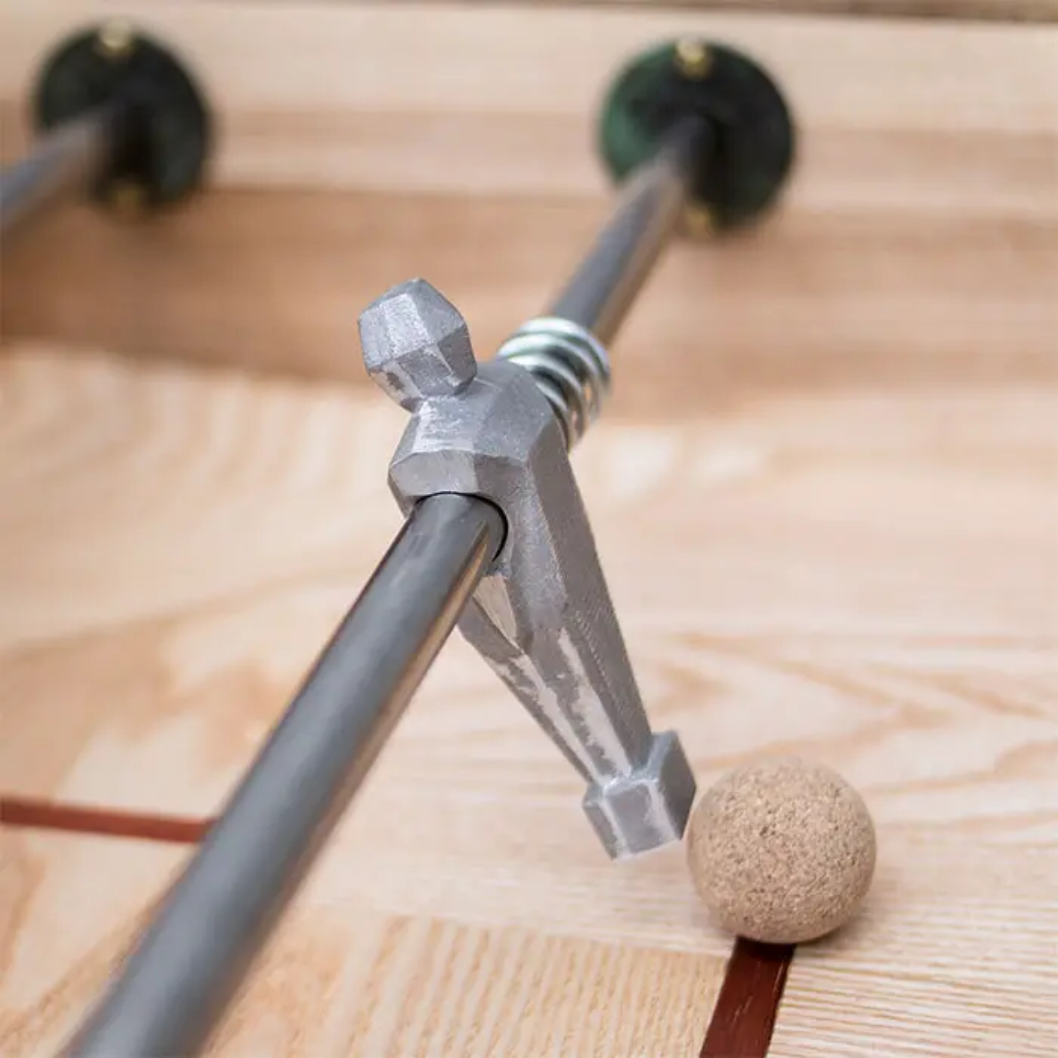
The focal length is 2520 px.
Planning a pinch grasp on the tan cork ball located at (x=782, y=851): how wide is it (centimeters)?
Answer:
Around 3.5 centimeters, I'd say.
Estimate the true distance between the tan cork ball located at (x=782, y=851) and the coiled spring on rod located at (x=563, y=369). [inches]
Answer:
They're about 4.0 inches apart.
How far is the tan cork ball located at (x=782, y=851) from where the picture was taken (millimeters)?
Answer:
Approximately 466 millimeters.
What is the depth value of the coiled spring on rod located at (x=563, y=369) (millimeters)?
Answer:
485 millimeters.
